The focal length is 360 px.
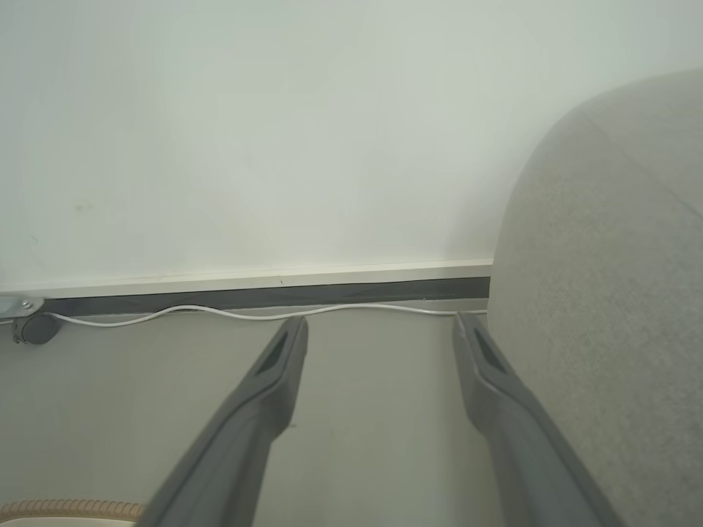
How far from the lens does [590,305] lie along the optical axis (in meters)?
0.164

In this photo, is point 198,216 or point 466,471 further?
point 198,216

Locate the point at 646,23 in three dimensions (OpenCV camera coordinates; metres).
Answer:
(0.280, -0.230, 0.332)

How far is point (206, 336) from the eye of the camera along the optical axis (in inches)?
23.47

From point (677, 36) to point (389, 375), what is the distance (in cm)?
48.3

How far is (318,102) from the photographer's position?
0.420 metres

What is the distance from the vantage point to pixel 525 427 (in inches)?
2.58

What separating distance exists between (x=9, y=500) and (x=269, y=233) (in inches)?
18.19

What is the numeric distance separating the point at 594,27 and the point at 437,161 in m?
0.195

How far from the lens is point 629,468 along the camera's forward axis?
0.124 metres

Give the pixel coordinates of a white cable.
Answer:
(219, 312)

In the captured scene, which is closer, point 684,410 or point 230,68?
point 684,410

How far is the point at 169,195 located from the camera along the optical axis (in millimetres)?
520

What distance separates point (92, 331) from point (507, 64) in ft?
2.475

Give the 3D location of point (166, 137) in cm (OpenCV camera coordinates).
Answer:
(-22.6, -15.4, 46.7)

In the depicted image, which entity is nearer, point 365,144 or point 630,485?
point 630,485

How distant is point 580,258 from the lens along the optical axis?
0.592 feet

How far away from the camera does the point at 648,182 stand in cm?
15.8
